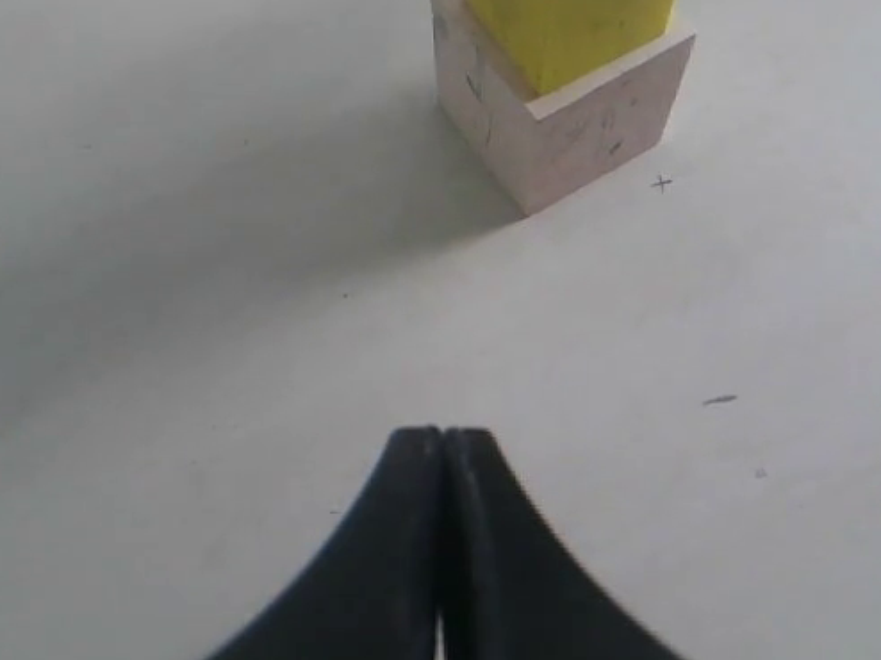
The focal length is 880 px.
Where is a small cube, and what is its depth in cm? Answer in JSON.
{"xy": [544, 147], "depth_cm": 36.0}
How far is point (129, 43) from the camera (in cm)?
46.5
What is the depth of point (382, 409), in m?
0.369
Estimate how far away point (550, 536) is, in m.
0.087
